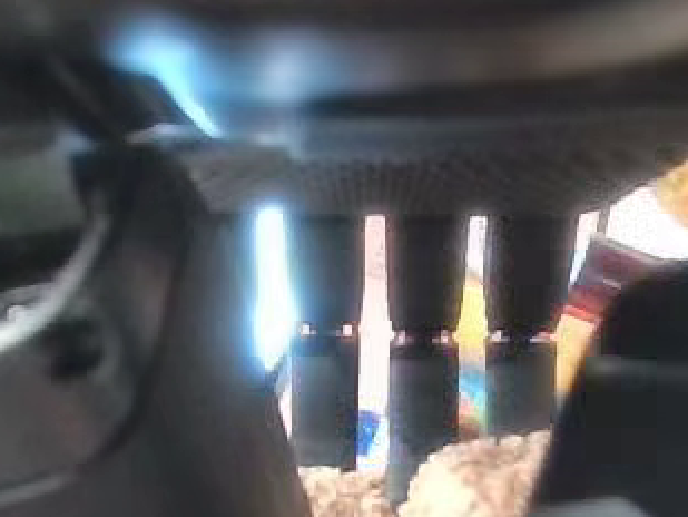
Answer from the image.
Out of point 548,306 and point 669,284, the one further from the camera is point 548,306.
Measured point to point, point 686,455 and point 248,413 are 0.038 m apart.
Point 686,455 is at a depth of 0.048 m.
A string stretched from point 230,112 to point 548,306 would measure 0.082 m.
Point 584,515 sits 0.049 m from the camera.
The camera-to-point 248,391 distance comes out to 0.062 m.
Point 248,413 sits 0.062 m from the camera.
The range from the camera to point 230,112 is 0.059 m.
